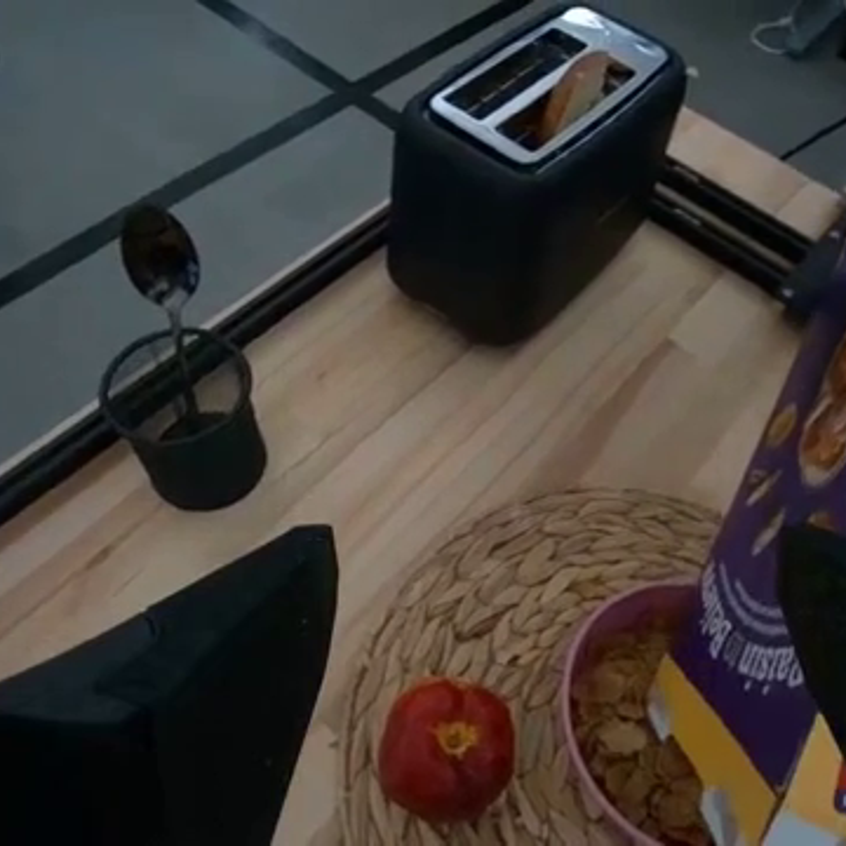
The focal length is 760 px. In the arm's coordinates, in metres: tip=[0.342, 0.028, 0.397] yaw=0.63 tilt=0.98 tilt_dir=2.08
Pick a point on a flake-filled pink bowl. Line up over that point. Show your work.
Flake-filled pink bowl: pixel (626, 706)
Going straight down, the gripper lands: below the picture
Gap right in the picture ~ 0.122 m
Gap up in the picture ~ 0.078 m
Picture right, in the arm's axes = (cos(yaw), sin(yaw)) = (cos(0.63), sin(0.63)) = (0.808, 0.589)
Picture up, in the arm's axes = (-sin(yaw), cos(yaw)) = (-0.589, 0.808)
Move = gap right * picture right + gap up * picture up = 0.122 * (0.808, 0.589) + 0.078 * (-0.589, 0.808) = (0.053, 0.135) m
Goal = tip + move = (0.342, 0.028) + (0.053, 0.135) = (0.395, 0.163) m
Distance to move = sqrt(0.053**2 + 0.135**2) = 0.145 m
Already lined up (within 0.02 m)? 0.145 >= 0.02, so no
